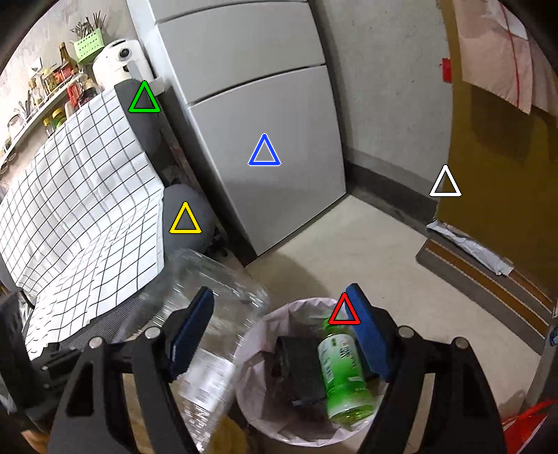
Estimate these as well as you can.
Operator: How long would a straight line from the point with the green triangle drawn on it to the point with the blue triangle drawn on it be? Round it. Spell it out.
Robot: Sixteen inches.
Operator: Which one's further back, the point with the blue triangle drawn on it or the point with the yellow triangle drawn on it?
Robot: The point with the blue triangle drawn on it.
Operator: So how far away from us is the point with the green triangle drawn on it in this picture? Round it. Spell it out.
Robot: Fifteen inches.
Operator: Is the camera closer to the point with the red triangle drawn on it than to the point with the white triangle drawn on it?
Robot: Yep.
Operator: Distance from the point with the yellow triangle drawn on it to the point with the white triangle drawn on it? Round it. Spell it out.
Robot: Twenty-eight inches.
